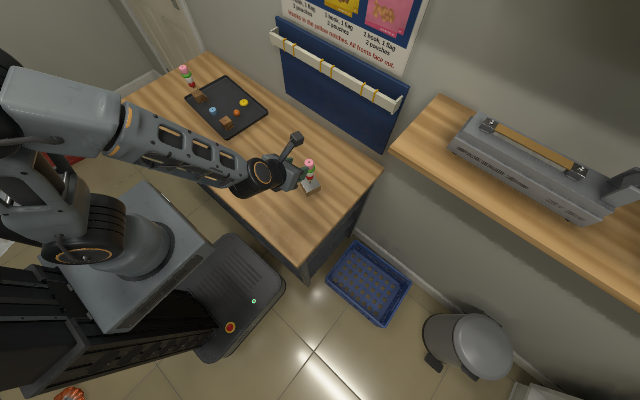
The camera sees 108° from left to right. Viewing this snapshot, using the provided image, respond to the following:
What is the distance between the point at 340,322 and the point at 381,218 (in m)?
0.673

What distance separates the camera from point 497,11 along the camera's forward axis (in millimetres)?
397

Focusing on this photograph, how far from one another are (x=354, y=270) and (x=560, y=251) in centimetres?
117.1

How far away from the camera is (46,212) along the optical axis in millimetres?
340

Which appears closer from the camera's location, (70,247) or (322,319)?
(70,247)

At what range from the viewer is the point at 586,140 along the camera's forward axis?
43.7 centimetres

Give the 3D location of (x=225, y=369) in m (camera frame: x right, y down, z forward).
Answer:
(-0.511, 0.916, 1.270)

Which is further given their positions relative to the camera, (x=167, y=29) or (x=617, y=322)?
(x=167, y=29)

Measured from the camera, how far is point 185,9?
1044 mm

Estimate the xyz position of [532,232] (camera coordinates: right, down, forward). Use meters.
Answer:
(0.368, 0.056, 0.407)

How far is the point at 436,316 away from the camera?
1.320m

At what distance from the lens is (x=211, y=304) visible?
1179mm

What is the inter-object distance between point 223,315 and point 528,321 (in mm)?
1346

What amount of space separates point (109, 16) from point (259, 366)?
264.0 cm

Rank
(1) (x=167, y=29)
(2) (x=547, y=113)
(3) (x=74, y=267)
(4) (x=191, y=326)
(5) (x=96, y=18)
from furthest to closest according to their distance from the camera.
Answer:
(5) (x=96, y=18)
(1) (x=167, y=29)
(4) (x=191, y=326)
(3) (x=74, y=267)
(2) (x=547, y=113)

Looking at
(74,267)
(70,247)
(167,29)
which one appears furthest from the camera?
(167,29)

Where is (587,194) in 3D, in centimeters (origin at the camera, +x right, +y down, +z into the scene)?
(42.6, -0.9, 37.5)

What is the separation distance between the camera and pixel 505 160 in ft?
1.368

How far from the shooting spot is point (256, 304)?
118.1 cm

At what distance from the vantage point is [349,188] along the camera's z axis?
33.51 inches

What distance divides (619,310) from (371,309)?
0.984 metres

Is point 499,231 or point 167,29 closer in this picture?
point 499,231

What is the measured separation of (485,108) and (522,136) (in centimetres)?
13.9
